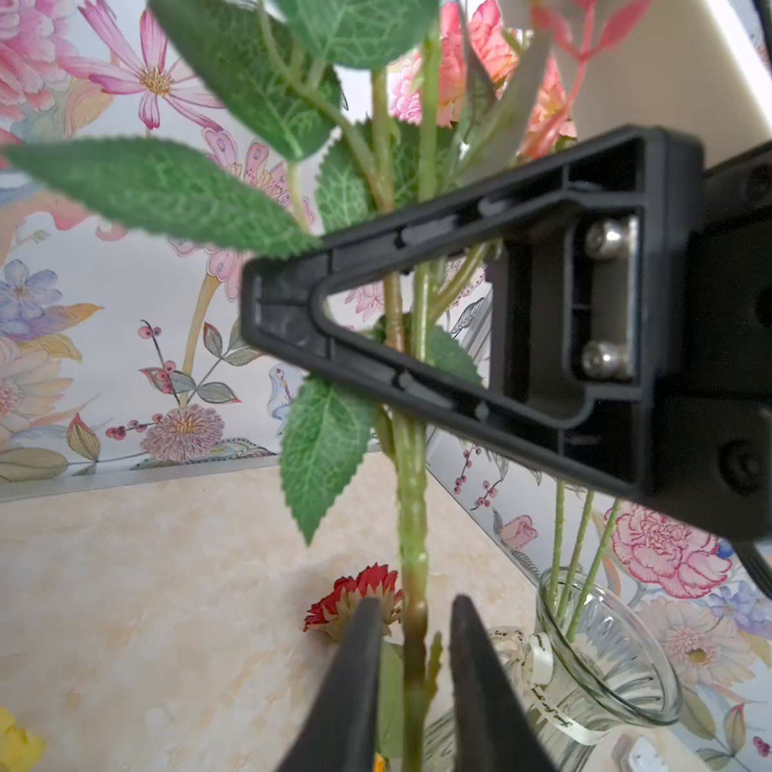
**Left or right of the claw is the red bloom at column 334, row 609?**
left

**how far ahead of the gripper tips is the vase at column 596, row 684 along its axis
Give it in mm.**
around 75 millimetres

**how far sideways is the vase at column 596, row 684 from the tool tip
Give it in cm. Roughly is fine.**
right 10 centimetres

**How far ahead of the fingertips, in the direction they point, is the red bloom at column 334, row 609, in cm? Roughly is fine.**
around 20 centimetres

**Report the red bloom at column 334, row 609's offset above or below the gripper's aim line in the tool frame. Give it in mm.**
down 265 millimetres

